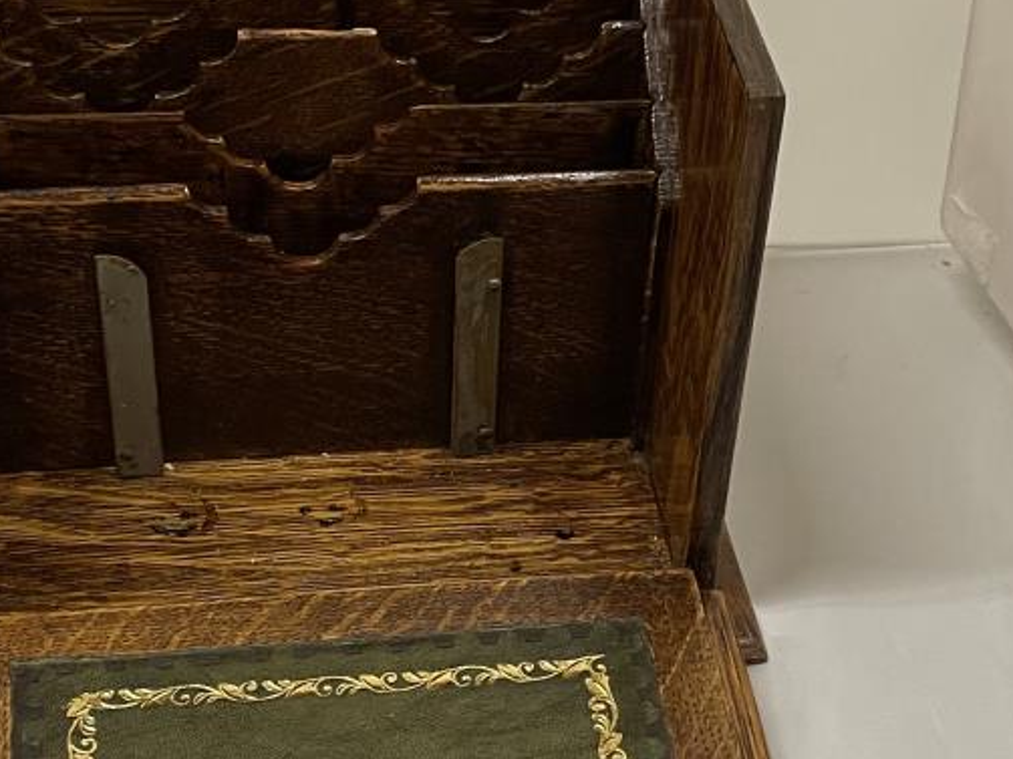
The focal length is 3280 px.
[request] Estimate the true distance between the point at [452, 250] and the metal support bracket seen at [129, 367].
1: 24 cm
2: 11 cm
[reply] 2
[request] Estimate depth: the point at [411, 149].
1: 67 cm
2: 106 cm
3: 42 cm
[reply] 2
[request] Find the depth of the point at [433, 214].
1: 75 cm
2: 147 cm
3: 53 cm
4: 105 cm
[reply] 4
